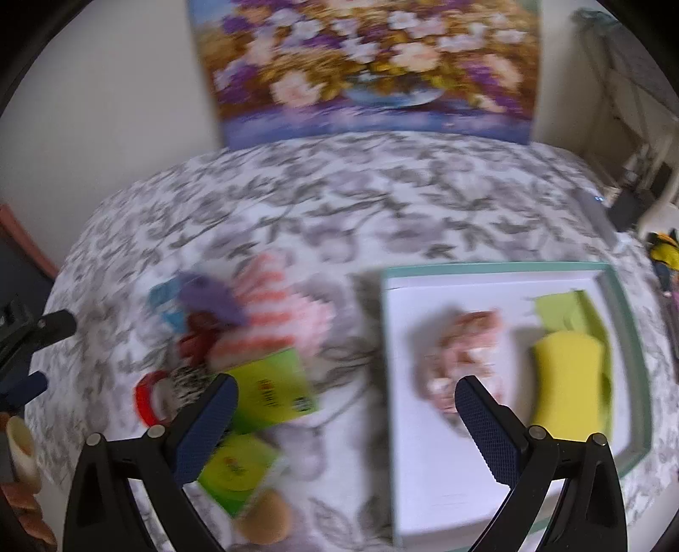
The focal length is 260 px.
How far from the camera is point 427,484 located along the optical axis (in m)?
0.152

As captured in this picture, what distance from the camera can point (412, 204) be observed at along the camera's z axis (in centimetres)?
28.6

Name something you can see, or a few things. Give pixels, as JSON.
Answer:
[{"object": "floral painting", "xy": [369, 68]}, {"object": "black plug", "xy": [632, 208]}]

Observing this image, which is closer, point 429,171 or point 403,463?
point 403,463

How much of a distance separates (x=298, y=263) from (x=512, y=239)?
0.801 feet

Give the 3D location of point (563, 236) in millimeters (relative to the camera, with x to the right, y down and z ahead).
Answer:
(291, -83, 247)

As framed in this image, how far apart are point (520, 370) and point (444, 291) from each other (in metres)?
0.101

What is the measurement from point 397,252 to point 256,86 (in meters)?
0.379

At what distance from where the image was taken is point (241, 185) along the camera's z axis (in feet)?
1.142

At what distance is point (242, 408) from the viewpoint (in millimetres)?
155

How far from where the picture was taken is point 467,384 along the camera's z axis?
9.4 cm

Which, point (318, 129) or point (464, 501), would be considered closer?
point (464, 501)

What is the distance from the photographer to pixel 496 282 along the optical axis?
222 mm

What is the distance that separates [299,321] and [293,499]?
0.490 feet

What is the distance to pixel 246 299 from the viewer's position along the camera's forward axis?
0.200 meters

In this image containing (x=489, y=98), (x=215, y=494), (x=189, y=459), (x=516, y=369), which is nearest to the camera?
(x=189, y=459)

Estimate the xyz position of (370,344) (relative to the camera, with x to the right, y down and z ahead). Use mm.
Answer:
(22, 37, 213)

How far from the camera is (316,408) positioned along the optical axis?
16.4 centimetres
